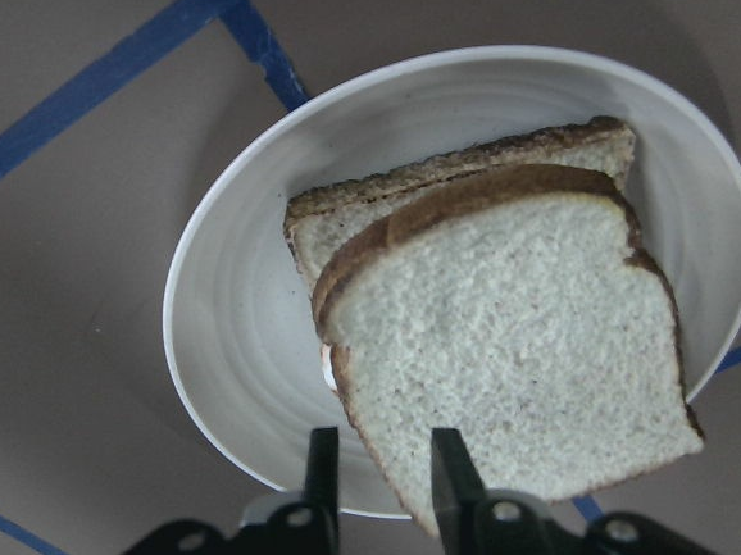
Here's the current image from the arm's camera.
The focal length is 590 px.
Does the bread at (501, 310) fit in 5.4cm of space side to side? (yes/no)
No
the plate vs the bread at (501, 310), which is further away
plate
How far from the bread at (501, 310) is the plate at (240, 333) in centimetres? Number only.
10
